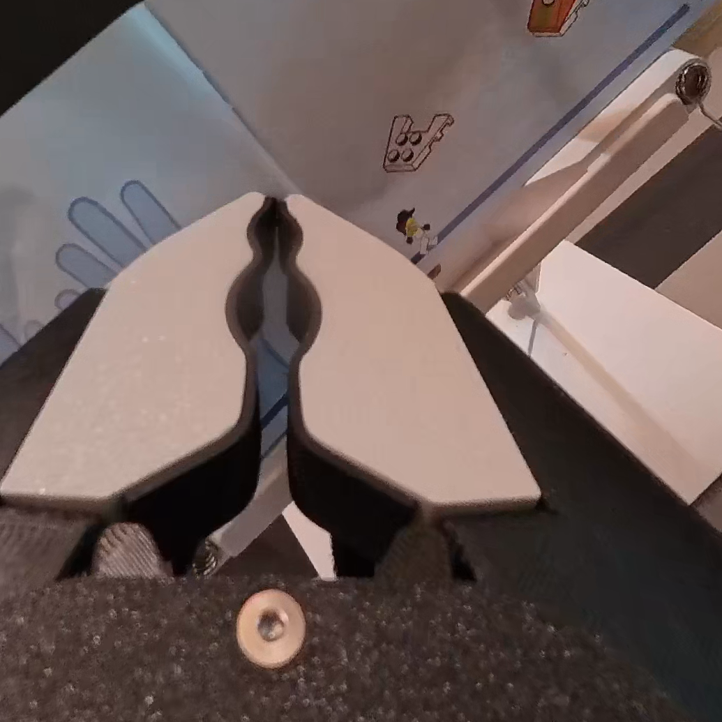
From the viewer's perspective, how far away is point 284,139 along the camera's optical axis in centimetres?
13.0

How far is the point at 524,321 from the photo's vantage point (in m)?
0.33

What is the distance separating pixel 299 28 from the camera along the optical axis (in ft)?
0.39

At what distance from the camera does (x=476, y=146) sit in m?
0.15

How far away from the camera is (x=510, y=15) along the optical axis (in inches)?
5.41

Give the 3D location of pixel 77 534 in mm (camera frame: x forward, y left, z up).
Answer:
(61, 30, -18)

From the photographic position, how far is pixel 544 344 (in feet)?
1.07

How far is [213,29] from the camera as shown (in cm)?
11.3

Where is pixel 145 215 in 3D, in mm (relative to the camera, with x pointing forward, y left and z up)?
(124, 51, 35)

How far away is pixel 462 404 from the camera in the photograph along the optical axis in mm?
81

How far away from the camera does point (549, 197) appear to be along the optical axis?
159mm
